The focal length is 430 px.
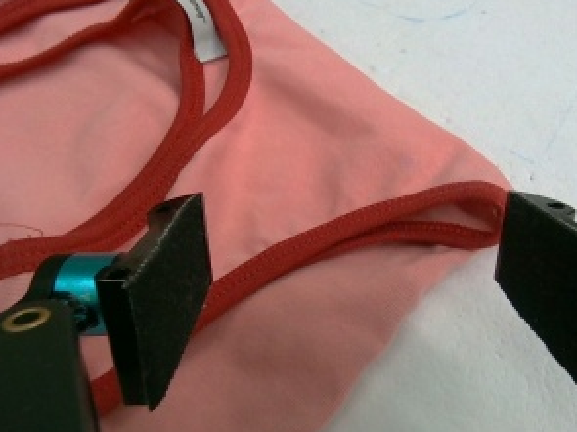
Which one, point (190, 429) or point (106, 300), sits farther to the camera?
point (190, 429)

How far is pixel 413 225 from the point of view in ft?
0.470

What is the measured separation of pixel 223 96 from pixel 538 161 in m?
0.131

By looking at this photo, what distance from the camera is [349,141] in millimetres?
163

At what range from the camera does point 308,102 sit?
0.570 ft

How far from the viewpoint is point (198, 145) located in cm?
16.2

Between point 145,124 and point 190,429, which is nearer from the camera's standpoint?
point 190,429

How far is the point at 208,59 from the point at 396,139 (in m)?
0.087

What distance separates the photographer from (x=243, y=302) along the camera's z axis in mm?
137

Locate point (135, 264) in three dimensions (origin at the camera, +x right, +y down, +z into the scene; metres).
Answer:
(-0.026, 0.008, 0.073)

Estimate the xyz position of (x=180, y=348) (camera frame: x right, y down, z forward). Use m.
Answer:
(-0.021, 0.026, 0.085)

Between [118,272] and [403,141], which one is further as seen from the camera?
[403,141]

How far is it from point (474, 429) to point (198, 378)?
8.0 cm

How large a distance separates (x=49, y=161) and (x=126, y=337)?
0.126m

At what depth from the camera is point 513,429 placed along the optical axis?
0.379 feet

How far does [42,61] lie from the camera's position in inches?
7.64

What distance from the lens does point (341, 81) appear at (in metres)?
0.178

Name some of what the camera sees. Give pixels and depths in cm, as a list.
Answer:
- white label (196, 24): 18.1 cm
